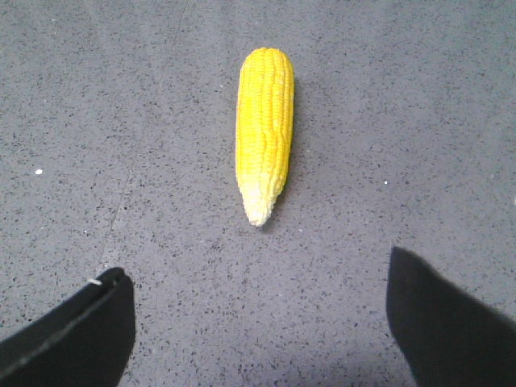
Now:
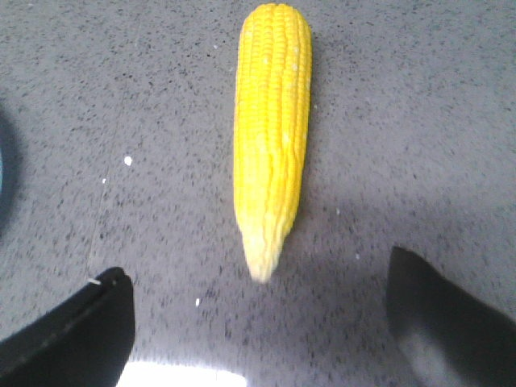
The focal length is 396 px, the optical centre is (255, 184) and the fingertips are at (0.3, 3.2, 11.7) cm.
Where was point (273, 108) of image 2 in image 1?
[265, 105]
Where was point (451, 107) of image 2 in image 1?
[403, 121]
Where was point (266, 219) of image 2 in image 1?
[261, 176]
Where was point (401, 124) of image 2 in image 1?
[365, 132]
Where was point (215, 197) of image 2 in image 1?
[220, 181]
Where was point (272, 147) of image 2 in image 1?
[265, 128]
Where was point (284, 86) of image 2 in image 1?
[273, 93]
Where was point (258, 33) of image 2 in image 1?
[254, 63]
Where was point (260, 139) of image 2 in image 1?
[256, 124]
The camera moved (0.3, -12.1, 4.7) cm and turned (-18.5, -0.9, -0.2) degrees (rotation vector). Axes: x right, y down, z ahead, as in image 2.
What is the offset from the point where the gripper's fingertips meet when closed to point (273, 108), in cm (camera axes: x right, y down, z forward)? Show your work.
Same point in image 1: (265, 105)
Lens distortion: small
Without the rotation = (265, 105) rotated by (18.5, 0.9, 0.2) degrees = (274, -43)
Shift in y = -43 - 108 = -151 px
Pixels from centre = -43 - 184 = -227 px
Depth = (focal length * move down - pixels from centre * move ahead) / shift = (396 * (-12.1) - (-227) * 4.7) / (-151) = (-4791.6 - (-1066.9)) / (-151) = -3724.7 / (-151) = 24.7 cm
Right of the camera = (x - centre x) * depth / focal length = (273 - 255) * 24.7 / 396 = 1.1 cm
Down from the camera = (y - centre y) * depth / focal length = (108 - 184) * 24.7 / 396 = -4.7 cm
Offset = (right, down, depth) - fingertips = (1.1, -4.7, 24.7) - (0.3, 3.2, 11.7) = (0.8, -7.9, 13.0) cm
Between the fingers? no
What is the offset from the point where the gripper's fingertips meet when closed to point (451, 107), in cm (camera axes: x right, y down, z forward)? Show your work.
Same point in image 1: (403, 121)
Lens distortion: small
Without the rotation = (403, 121) rotated by (18.5, 0.9, 0.2) degrees = (428, -23)
Shift in y = -23 - 107 = -130 px
Pixels from centre = -23 - 184 = -207 px
Depth = (focal length * move down - pixels from centre * move ahead) / shift = (396 * (-12.1) - (-207) * 4.7) / (-130) = (-4791.6 - (-972.9)) / (-130) = -3818.7 / (-130) = 29.4 cm
Right of the camera ≈ 14.4 cm
Down from the camera ≈ -5.6 cm
Offset = (right, down, depth) - fingertips = (14.4, -5.6, 29.4) - (0.3, 3.2, 11.7) = (14.1, -8.8, 17.7) cm
Between the fingers? no
